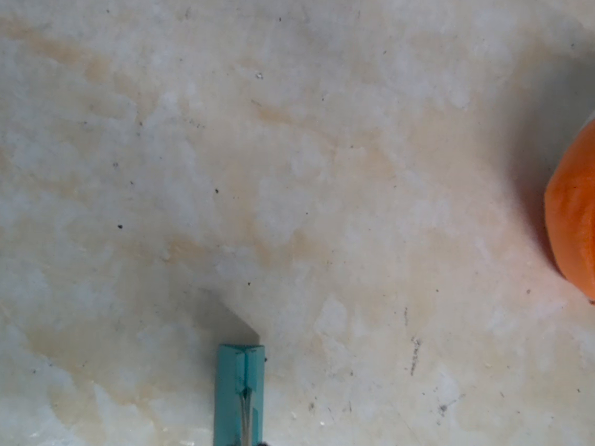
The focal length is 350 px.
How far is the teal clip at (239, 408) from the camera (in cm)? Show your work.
Physical size ≈ 2.1 cm
Edge pixels: (214, 407), (264, 409)
Apparent size = √((264 − 214)² + (409 − 407)²) = 50 px
Depth = focal length × physical size / apparent size = 350 × 2.1 / 50 = 14.7 cm
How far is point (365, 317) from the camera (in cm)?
16.5
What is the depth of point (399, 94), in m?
0.180
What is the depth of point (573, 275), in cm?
16.4
